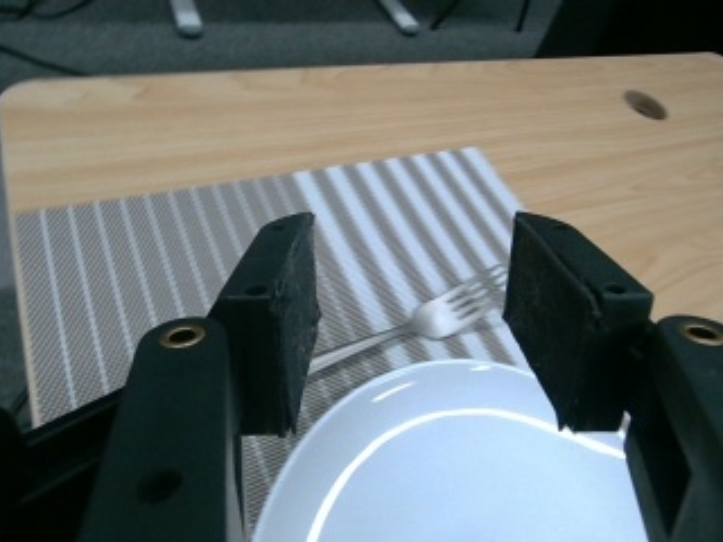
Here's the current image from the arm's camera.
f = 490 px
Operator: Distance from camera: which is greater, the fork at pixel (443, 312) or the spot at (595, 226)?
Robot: The spot at (595, 226).
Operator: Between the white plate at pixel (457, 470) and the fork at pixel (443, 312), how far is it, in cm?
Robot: 8.1 centimeters.
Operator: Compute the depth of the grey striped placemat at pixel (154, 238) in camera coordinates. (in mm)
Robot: 270 millimeters.
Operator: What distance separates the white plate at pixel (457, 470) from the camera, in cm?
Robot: 22.6 centimeters.
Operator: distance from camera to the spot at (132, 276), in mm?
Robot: 254 millimeters.
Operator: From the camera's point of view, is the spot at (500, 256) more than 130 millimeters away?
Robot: Yes.
